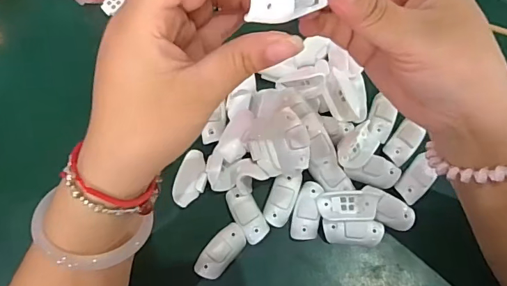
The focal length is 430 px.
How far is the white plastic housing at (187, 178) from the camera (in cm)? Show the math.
Edge pixels: (200, 150), (181, 207)
Physical span: about 5.6 cm
Span in the image = sqrt((200 - 181)^2 + (207 - 150)^2) = 60 px
Distance from the camera = focal length * physical span / span in the image = 430 * 5.6 / 60 = 40.1 cm
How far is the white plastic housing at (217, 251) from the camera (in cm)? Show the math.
Edge pixels: (240, 227), (199, 276)
Physical span: about 5.7 cm
Span in the image = sqrt((240 - 199)^2 + (276 - 227)^2) = 64 px
Distance from the camera = focal length * physical span / span in the image = 430 * 5.7 / 64 = 38.3 cm
